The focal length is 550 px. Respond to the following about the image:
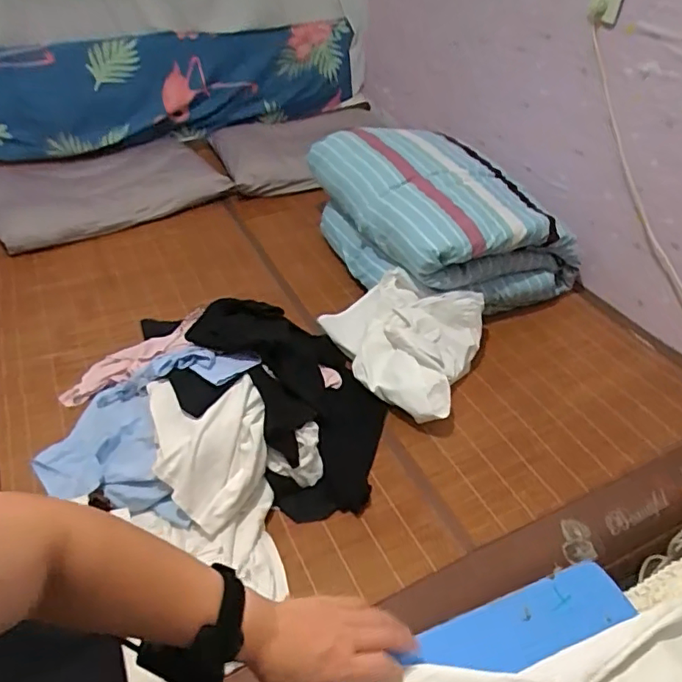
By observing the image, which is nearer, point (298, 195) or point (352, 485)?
point (352, 485)

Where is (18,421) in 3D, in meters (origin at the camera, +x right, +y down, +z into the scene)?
(-0.696, 0.174, 1.195)

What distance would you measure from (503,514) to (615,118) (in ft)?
3.169

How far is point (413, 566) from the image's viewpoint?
95.1 cm

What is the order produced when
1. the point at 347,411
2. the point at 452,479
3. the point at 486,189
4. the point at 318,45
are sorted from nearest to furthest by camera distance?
the point at 452,479 < the point at 347,411 < the point at 486,189 < the point at 318,45

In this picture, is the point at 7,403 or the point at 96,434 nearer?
the point at 96,434

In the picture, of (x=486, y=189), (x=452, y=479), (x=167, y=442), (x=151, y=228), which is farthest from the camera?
(x=151, y=228)

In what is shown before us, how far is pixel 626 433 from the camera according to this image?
3.734 ft

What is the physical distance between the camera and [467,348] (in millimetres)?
1246

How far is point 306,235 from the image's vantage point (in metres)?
1.720

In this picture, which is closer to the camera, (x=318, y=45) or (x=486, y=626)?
(x=486, y=626)

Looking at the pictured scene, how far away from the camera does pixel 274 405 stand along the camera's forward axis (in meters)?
1.027

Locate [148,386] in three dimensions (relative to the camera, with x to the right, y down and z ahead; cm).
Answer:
(-36.3, 8.5, 104.2)

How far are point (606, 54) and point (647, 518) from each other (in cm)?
103.3

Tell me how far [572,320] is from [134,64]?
1.674m

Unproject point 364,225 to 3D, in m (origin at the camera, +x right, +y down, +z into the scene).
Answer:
(0.061, -0.292, 1.405)

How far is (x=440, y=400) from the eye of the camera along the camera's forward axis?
44.32 inches

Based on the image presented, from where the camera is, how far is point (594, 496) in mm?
1049

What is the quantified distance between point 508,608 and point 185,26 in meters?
2.153

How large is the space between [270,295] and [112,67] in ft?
3.225

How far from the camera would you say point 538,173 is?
1653 millimetres

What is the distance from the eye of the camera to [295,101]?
2.123 m

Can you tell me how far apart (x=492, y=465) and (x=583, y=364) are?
372mm
